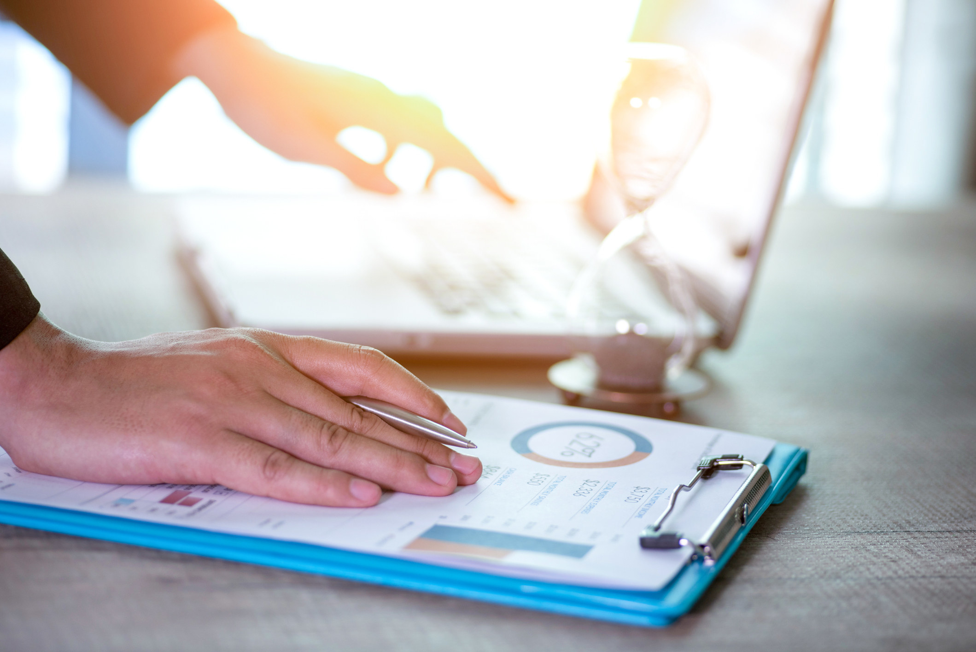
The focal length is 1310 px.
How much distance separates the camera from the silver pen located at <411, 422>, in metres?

About 0.52 m.

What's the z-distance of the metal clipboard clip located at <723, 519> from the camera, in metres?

The metal clipboard clip located at <723, 519> sits about 0.47 m away.

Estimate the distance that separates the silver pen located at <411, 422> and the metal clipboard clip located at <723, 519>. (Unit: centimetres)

I get 13 cm.

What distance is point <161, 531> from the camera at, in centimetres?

About 47 cm from the camera.

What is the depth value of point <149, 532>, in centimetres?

Point <149, 532> sits about 47 cm away.

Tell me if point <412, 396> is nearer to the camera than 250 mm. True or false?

False.

